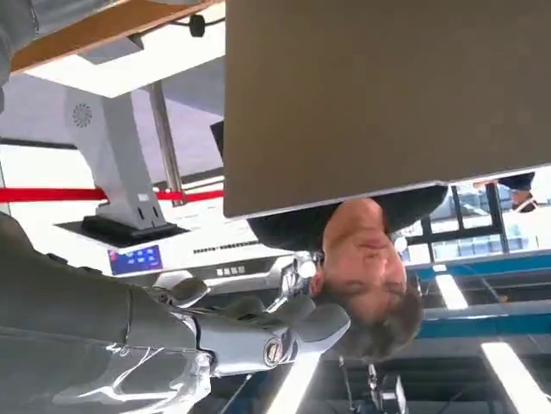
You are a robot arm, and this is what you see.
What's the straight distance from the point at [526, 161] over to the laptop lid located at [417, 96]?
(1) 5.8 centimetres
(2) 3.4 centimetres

1

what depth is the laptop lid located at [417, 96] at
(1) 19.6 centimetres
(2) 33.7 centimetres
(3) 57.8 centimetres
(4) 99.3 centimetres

1

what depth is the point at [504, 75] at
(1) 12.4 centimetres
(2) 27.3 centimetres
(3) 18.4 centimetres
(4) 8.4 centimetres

3

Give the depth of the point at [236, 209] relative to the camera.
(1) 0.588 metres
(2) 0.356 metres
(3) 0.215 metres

3

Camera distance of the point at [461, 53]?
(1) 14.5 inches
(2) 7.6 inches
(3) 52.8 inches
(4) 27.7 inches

2

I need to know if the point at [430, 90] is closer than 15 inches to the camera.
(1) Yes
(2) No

1

